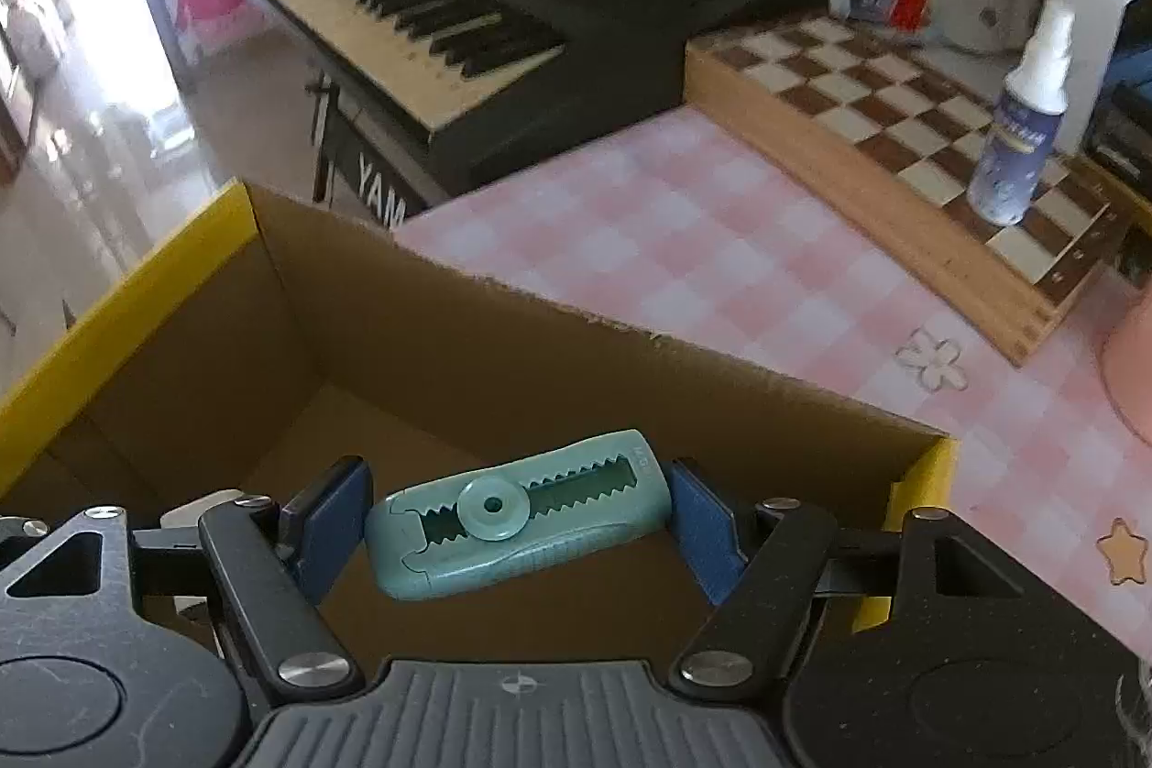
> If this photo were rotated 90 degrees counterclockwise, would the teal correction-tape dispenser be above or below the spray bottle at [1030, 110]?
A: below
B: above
A
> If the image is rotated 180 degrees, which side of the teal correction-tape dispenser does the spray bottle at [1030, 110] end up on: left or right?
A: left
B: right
A
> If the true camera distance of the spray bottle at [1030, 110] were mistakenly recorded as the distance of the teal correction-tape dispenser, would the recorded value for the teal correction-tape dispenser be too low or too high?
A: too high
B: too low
A
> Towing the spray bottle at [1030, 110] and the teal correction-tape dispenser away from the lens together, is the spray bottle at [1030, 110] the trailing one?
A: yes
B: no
B
